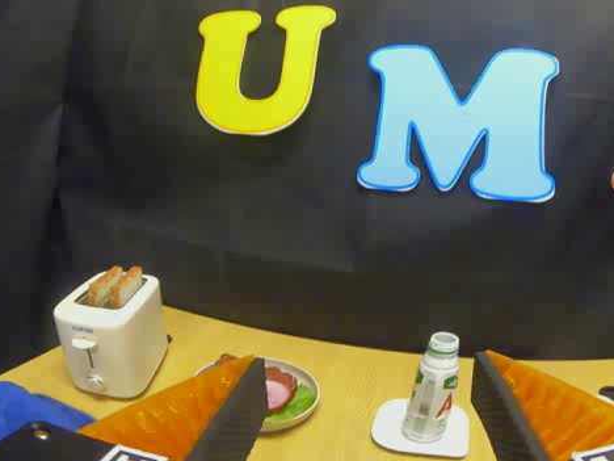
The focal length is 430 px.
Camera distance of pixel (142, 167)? Approximately 94.6 centimetres.
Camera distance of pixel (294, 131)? Approximately 79.8 centimetres.
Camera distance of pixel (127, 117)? Approximately 93.6 centimetres.
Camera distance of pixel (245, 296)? Approximately 92.3 centimetres.
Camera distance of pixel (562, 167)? Approximately 64.6 centimetres.
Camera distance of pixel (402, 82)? Approximately 70.7 centimetres.
